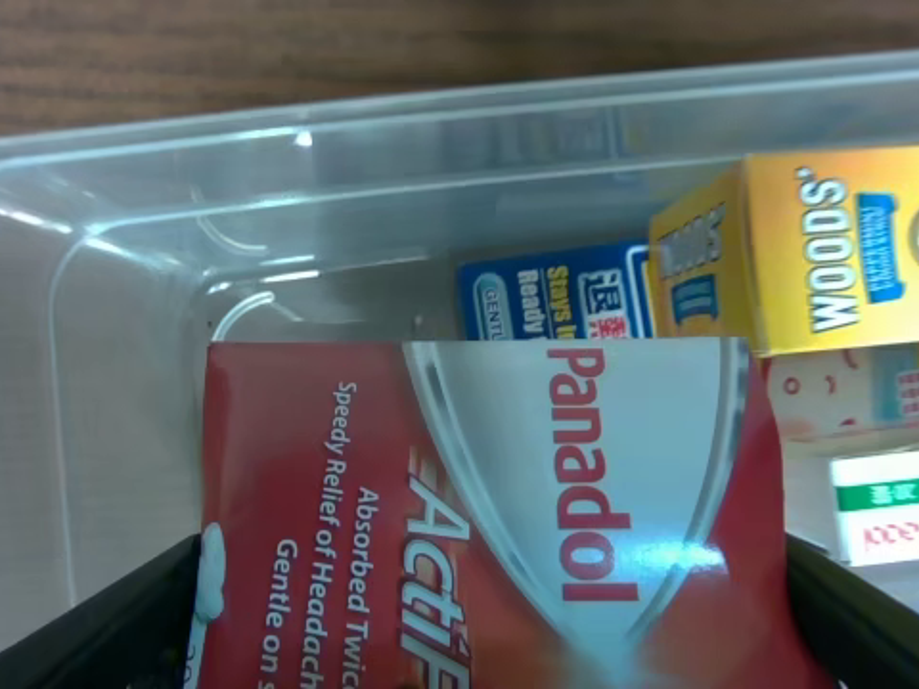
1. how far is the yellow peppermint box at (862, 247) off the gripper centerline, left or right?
7.9 centimeters right.
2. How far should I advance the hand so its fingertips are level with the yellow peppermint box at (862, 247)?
4.9 centimeters.
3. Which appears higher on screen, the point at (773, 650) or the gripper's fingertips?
The gripper's fingertips.
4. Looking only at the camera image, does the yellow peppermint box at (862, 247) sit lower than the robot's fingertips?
No.
